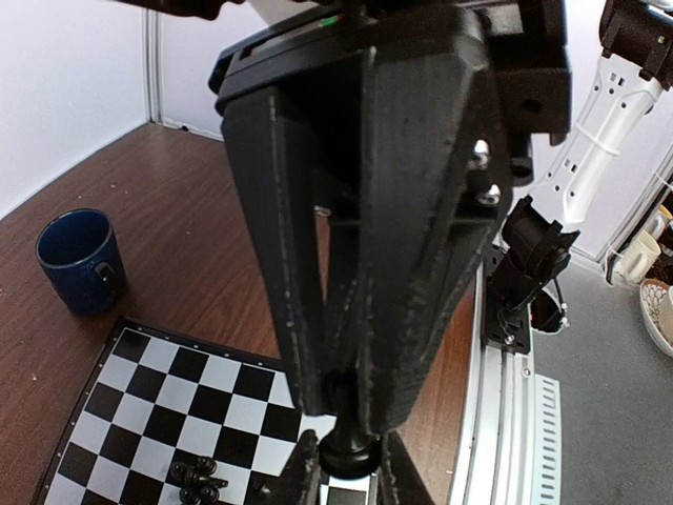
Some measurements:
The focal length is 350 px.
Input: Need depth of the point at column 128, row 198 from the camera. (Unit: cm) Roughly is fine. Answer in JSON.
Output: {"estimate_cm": 46}
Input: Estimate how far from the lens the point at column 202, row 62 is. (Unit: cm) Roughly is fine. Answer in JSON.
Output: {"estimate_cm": 60}
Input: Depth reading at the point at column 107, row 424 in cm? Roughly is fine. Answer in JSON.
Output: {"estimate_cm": 23}
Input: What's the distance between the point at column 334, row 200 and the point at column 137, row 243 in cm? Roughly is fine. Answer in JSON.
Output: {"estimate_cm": 40}
